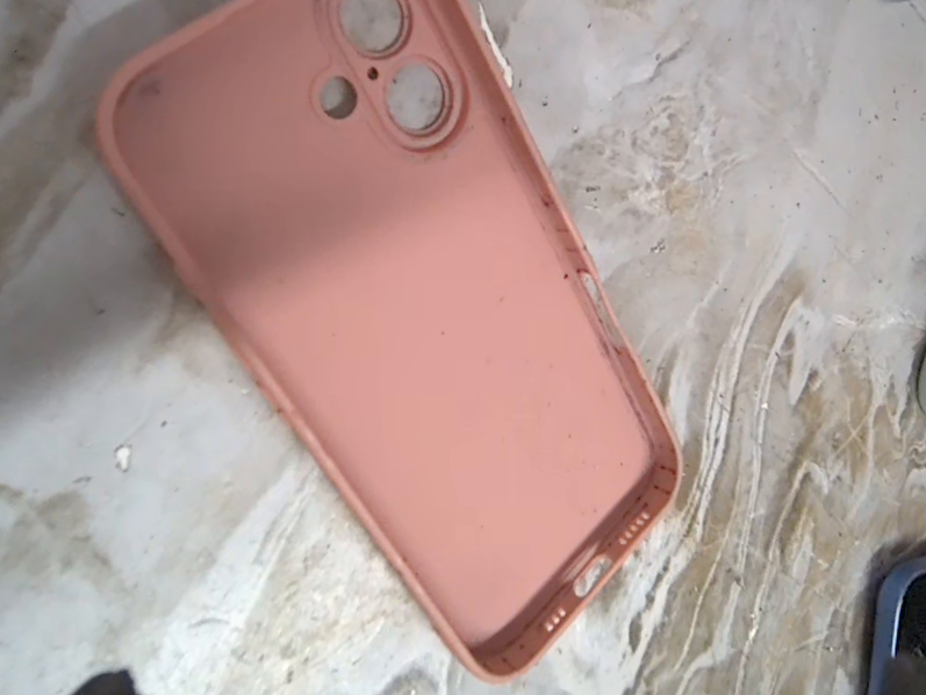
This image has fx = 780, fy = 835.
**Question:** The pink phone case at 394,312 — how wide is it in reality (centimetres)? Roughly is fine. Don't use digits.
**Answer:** eight centimetres

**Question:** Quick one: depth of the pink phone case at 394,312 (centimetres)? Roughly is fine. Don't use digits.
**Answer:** seventeen centimetres

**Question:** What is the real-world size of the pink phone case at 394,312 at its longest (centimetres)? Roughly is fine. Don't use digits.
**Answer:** sixteen centimetres

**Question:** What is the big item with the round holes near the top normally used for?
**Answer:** It is fitted around a phone to protect it from knocks and scratches.

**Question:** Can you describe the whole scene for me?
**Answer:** An empty phone case lies with its open side up on a marble-patterned surface with grey, white and brownish veining. A shadow falls across its upper part, and small dark specks and marks show on its inside and edges. Part of a dark object with a bluish rim is visible at the lower right edge, and a dark shape pokes in at the bottom left.

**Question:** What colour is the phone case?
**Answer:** Salmon pink

